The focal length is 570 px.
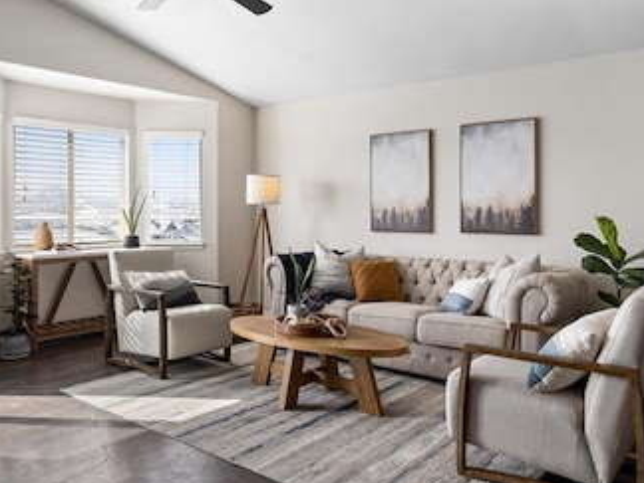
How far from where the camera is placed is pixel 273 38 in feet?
16.6

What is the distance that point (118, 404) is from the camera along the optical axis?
3858mm

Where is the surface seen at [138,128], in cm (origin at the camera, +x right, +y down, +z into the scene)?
(-220, -136, 650)

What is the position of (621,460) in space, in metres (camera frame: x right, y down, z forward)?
(1.32, 0.96, 2.77)

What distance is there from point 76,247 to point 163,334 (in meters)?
2.12

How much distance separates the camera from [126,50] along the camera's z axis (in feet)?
18.0

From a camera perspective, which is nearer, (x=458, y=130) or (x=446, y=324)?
(x=446, y=324)

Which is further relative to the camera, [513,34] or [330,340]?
[513,34]

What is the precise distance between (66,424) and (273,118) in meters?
4.33

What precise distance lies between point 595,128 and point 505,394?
2.79 m

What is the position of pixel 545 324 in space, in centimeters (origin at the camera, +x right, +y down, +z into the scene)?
(149, 55, 409)

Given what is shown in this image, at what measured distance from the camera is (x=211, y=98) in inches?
250

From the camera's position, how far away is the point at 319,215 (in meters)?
6.42

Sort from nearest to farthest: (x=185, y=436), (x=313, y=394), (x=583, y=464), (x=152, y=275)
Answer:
(x=583, y=464) < (x=185, y=436) < (x=313, y=394) < (x=152, y=275)

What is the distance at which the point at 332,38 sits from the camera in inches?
194

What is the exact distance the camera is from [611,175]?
4.70 metres

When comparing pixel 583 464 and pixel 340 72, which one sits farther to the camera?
pixel 340 72

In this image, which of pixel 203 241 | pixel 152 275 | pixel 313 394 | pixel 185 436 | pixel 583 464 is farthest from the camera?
pixel 203 241

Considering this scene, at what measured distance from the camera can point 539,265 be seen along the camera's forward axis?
4.52m

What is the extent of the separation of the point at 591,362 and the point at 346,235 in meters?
3.69

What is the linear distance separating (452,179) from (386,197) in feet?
2.28

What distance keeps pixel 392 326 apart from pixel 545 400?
2.01m

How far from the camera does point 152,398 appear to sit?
4.00 meters
